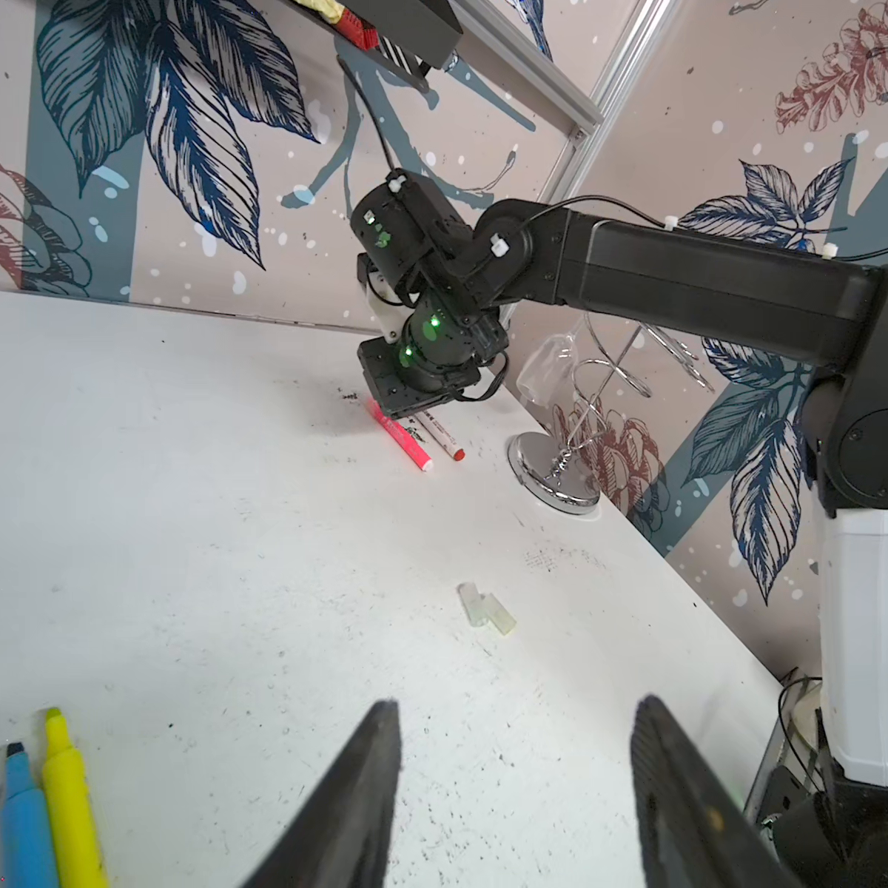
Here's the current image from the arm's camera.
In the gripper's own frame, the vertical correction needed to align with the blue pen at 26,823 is 15 cm down.
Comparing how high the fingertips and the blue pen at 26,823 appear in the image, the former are higher.
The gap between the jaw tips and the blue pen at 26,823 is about 27 cm.
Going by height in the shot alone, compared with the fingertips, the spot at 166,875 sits lower.
